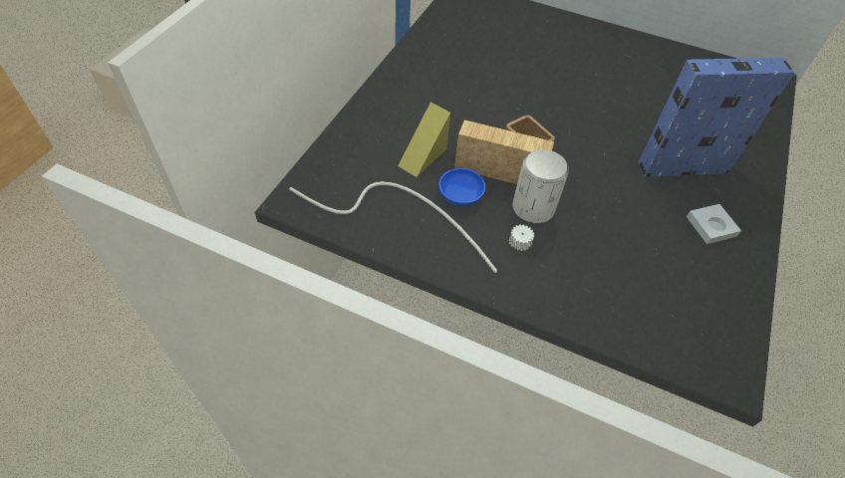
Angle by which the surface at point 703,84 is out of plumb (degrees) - 0°
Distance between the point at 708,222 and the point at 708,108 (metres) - 0.197 metres
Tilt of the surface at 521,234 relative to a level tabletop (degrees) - 0°
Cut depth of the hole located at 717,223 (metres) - 0.011 metres
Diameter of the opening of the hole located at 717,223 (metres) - 0.030 metres
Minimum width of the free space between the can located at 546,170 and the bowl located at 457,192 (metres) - 0.052 metres
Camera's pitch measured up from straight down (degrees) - 37°
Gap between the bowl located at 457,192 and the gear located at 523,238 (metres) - 0.080 metres
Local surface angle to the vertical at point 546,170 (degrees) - 90°
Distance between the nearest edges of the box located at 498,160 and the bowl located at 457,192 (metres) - 0.017 metres
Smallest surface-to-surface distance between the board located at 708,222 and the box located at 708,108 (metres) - 0.084 metres
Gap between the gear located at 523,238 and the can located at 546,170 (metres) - 0.024 metres
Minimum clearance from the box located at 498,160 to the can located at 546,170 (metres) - 0.008 metres
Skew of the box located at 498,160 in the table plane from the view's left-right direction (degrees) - 18°
